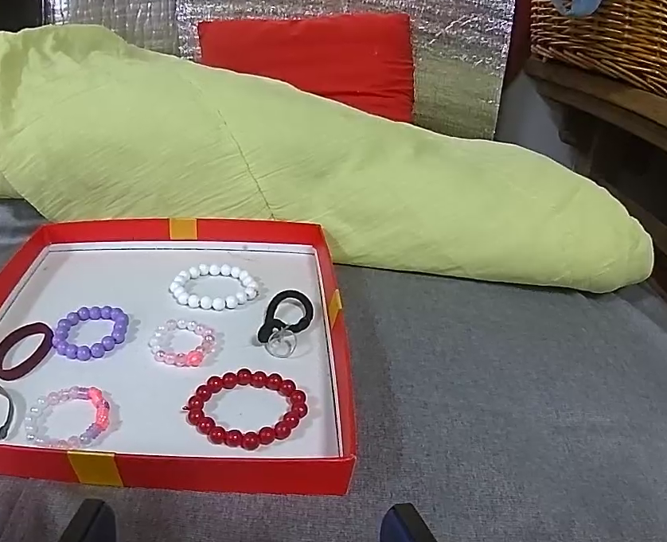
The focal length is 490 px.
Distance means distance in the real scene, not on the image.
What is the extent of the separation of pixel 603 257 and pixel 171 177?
0.426m

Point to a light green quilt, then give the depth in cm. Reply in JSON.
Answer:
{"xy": [236, 160], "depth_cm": 43.3}

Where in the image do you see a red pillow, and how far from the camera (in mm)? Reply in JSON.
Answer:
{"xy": [308, 56], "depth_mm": 874}

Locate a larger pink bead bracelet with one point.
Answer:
(69, 416)

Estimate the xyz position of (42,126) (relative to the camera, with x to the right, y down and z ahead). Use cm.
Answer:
(-26.7, -15.4, 39.9)

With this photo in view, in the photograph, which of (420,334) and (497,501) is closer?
(497,501)

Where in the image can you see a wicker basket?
[642, 9]

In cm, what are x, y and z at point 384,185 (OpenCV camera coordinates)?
(4.8, -8.0, 44.5)

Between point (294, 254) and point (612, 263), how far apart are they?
32.5 cm

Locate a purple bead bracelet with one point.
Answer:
(91, 333)

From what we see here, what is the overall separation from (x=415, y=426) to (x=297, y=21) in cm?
84.4

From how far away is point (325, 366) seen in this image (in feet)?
1.019

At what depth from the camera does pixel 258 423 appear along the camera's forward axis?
260 millimetres

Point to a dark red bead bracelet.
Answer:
(248,411)

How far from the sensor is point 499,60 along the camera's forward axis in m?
0.913

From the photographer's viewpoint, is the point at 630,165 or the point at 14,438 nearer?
the point at 14,438

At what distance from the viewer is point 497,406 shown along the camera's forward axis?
12.31 inches

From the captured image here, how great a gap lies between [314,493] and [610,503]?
7.55 inches

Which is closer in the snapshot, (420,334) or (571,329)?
(420,334)

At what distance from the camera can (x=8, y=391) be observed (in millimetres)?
255

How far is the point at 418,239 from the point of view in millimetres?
442

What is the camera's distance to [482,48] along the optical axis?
0.908 meters

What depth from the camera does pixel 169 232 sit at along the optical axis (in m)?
0.429
